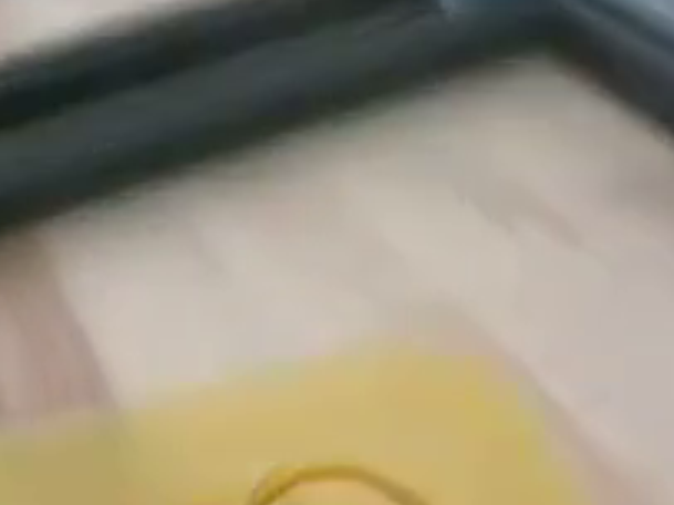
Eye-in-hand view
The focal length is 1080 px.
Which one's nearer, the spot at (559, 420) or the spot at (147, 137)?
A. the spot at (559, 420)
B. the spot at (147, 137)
A. the spot at (559, 420)
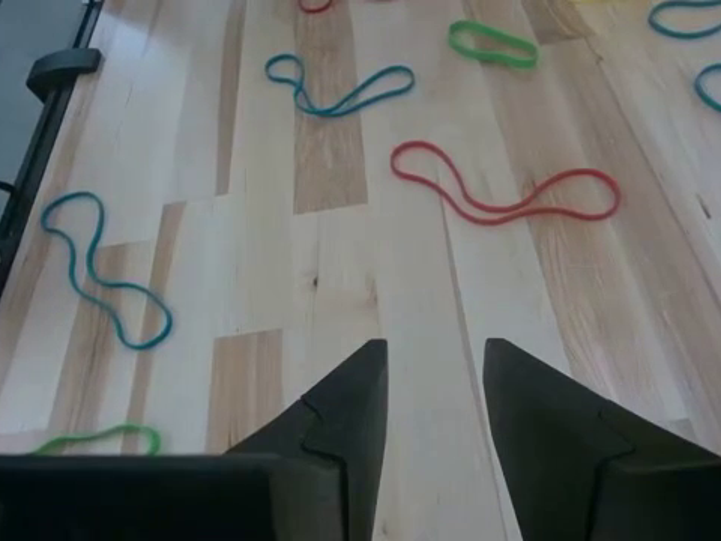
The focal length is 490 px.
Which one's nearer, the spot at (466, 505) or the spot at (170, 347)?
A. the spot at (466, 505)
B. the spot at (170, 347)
A. the spot at (466, 505)
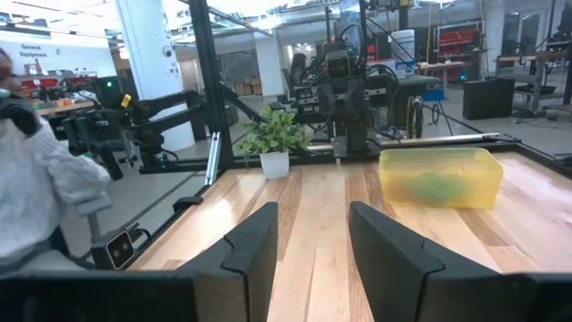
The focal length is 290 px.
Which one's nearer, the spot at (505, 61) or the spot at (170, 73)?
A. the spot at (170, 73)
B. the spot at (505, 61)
A. the spot at (170, 73)
